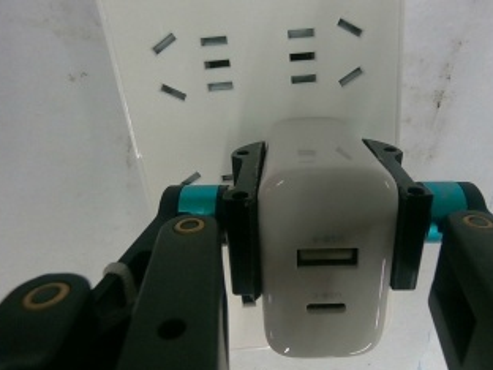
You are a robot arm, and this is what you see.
If a printer prints this photo starting from its bottom edge, which of the white charger block near (329,188) or the USB port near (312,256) gets printed first?
1: the USB port
2: the white charger block
Answer: 1
Does a band rising from the image's bottom edge touch the white charger block near (329,188) before it touches the USB port?
1: no
2: yes
Answer: 1
If the white charger block near (329,188) were pushed to the left in the image, would it end up nearer the photo's centre?
1: no
2: yes
Answer: 2
